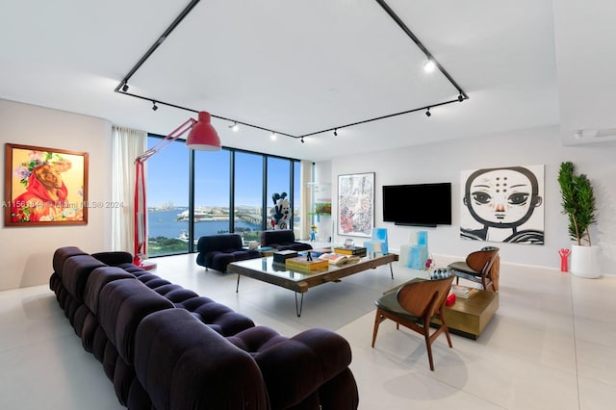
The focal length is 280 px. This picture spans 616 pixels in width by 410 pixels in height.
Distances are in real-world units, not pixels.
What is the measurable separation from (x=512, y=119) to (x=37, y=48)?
7.00 meters

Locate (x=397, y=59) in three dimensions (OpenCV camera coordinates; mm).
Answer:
(975, -1597, 3045)

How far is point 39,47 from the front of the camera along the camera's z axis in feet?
9.30

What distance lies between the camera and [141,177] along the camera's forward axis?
5484mm

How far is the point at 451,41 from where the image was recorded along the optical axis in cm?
272

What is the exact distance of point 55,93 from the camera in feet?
13.0

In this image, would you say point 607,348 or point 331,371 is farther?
point 607,348

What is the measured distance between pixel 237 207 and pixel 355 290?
4763 mm

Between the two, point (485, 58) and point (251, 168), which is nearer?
point (485, 58)

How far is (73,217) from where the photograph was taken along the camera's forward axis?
4.76 metres

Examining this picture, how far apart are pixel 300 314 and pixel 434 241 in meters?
4.97

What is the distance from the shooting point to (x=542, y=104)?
437cm

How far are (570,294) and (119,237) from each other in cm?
796

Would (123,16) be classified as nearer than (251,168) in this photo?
Yes

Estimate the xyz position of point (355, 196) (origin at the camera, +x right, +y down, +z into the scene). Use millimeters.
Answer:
(1487, -255, 8680)

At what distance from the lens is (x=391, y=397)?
1.91 m

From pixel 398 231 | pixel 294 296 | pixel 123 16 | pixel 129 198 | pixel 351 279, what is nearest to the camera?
pixel 123 16

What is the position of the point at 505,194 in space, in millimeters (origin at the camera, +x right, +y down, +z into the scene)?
(4268, -218, 6000)

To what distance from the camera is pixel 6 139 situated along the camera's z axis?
13.7 ft

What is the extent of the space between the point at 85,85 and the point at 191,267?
349 cm

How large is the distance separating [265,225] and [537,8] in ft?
25.4

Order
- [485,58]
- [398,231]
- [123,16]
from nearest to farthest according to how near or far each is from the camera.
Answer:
[123,16] < [485,58] < [398,231]

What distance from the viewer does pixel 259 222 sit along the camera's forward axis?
8.76 meters
